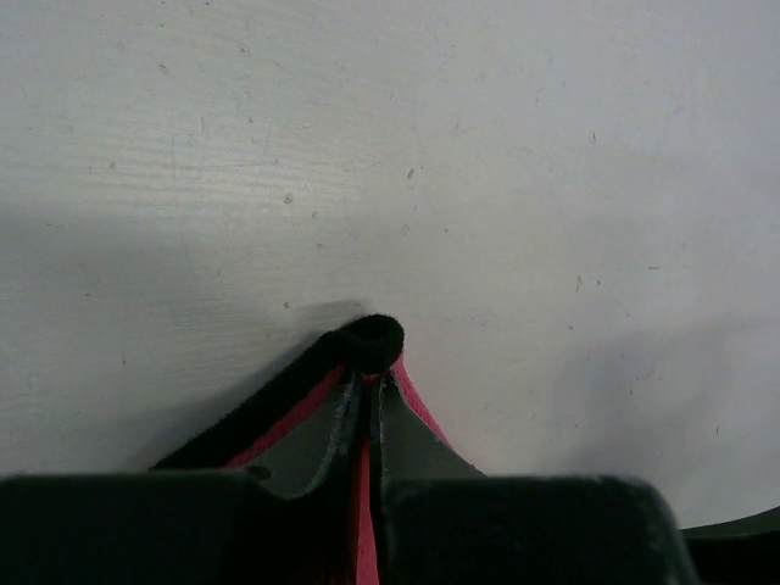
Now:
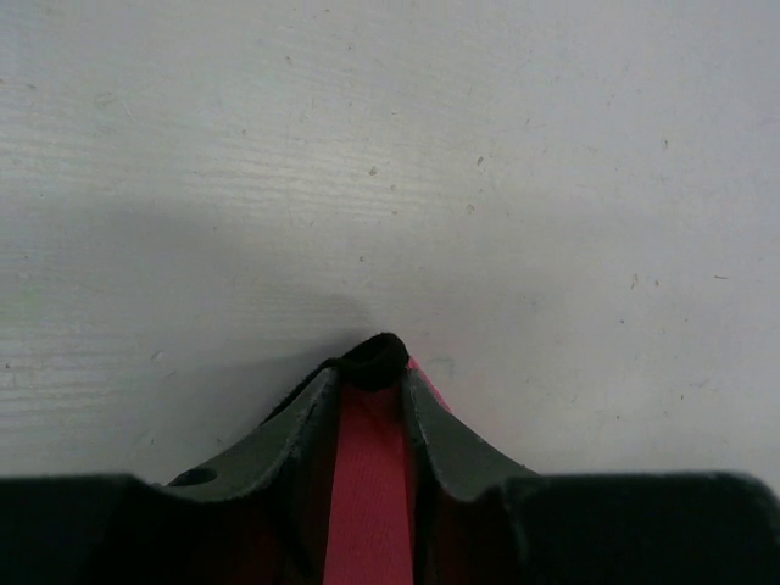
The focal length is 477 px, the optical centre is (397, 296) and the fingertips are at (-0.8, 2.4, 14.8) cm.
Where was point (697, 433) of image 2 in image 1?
[647, 425]
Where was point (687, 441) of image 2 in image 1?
[640, 435]
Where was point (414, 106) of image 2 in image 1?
[329, 117]
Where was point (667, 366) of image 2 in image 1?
[615, 363]
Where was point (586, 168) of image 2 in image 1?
[521, 171]
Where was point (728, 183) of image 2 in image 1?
[652, 173]
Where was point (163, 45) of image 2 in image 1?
out of view
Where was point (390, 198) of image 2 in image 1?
[312, 228]
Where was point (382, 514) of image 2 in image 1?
out of view
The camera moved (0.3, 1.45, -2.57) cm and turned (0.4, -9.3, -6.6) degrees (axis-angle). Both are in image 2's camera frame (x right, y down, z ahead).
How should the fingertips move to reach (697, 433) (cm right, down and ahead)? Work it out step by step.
Same point in image 1: (647, 425)
Lens distortion: small
Corrected for the turn = (647, 425) rotated by (-0.4, 9.3, 6.6) degrees = (737, 478)
Parallax in y = 478 - 433 = 45 px
Pixels from centre = 478 - 296 = 182 px
Depth = (focal length · move down - pixels from centre · move ahead) / parallax = (477 · 1.45 - 182 · (-2.57)) / 45 = (691.65 - (-467.74)) / 45 = 1159.39 / 45 = 25.8 cm
Right of the camera ≈ 16.5 cm
Down from the camera ≈ 7.5 cm
Offset = (right, down, depth) - fingertips = (16.5, 7.5, 25.8) - (-0.8, 2.4, 14.8) = (17.3, 5.1, 11.0) cm
Would closing now pinch that exact spot? no
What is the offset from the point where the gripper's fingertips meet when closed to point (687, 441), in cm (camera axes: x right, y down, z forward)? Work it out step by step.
Same point in image 1: (640, 435)
Lens distortion: small
Corrected for the turn = (640, 435) rotated by (-0.4, 9.3, 6.6) degrees = (727, 488)
Parallax in y = 488 - 441 = 47 px
Pixels from centre = 488 - 296 = 192 px
Depth = (focal length · move down - pixels from centre · move ahead) / parallax = (477 · 1.45 - 192 · (-2.57)) / 47 = (691.65 - (-493.44)) / 47 = 1185.09 / 47 = 25.2 cm
Right of the camera ≈ 15.6 cm
Down from the camera ≈ 7.8 cm
Offset = (right, down, depth) - fingertips = (15.6, 7.8, 25.2) - (-0.8, 2.4, 14.8) = (16.4, 5.4, 10.4) cm
Would closing now pinch that exact spot? no
